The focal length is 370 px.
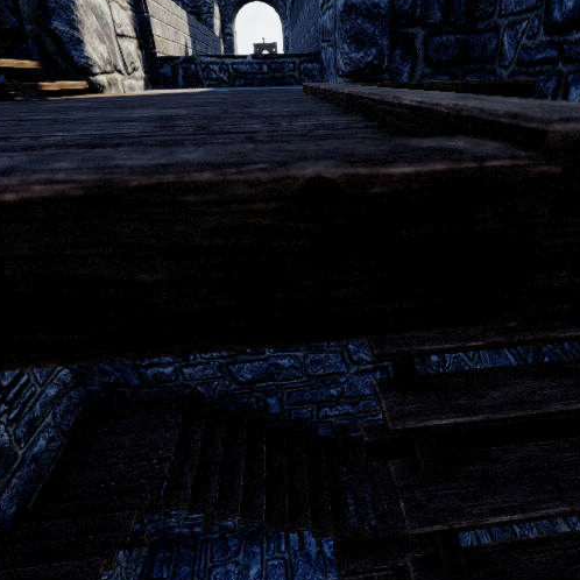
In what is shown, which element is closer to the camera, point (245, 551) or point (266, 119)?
point (266, 119)

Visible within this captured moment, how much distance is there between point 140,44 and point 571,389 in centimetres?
692

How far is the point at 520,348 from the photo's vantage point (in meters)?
3.84

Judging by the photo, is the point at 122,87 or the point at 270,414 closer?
the point at 122,87

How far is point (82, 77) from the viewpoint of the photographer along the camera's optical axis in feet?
13.9

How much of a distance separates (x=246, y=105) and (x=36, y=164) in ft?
5.19

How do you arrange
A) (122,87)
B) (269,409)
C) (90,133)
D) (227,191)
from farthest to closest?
(269,409), (122,87), (90,133), (227,191)

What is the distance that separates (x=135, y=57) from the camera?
18.3 feet

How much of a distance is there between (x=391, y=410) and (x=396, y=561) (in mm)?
5346

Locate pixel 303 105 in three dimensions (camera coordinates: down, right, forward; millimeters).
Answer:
(-820, 65, 1632)

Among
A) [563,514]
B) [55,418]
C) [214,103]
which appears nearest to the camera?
[563,514]

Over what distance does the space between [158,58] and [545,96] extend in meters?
5.60

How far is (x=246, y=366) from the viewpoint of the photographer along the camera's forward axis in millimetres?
6627

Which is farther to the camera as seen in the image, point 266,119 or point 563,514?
point 563,514

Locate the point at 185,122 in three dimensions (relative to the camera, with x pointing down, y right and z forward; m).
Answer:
(-0.49, -0.30, 1.10)

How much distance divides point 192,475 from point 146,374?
1.90 meters

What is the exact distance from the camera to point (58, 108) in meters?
1.97

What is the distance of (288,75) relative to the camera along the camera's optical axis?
20.2 ft

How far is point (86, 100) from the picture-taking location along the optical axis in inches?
110

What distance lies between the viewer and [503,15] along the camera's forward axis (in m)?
3.62

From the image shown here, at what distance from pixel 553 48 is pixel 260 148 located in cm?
395

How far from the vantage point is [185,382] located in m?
6.75

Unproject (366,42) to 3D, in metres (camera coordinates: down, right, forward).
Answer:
(-2.79, 0.87, 4.06)
